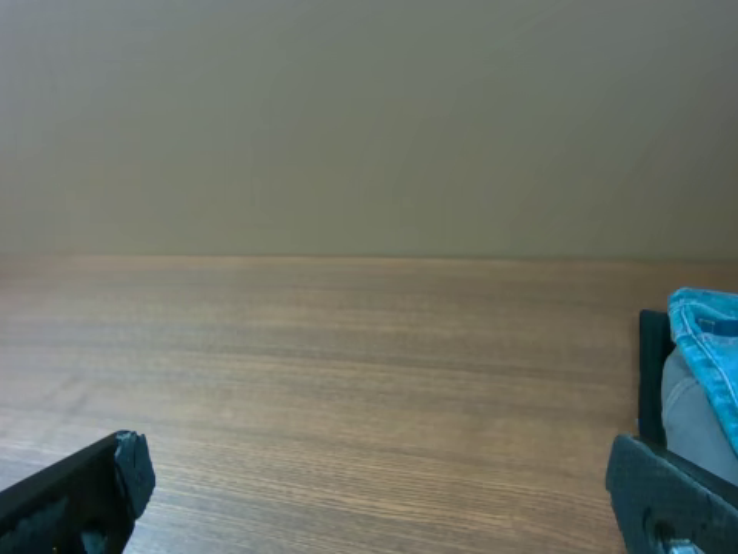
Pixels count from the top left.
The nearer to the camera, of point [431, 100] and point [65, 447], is point [65, 447].
